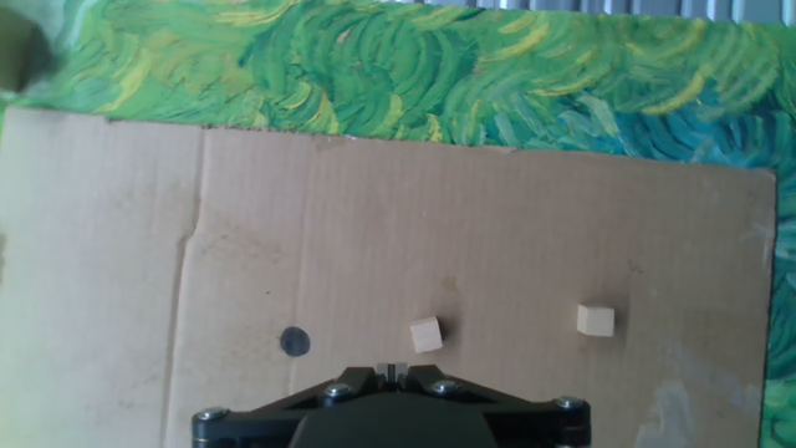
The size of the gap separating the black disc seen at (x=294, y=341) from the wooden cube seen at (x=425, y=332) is 0.076 m.
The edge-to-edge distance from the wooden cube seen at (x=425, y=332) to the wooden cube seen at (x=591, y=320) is 0.101 m.
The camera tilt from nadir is 2 degrees.
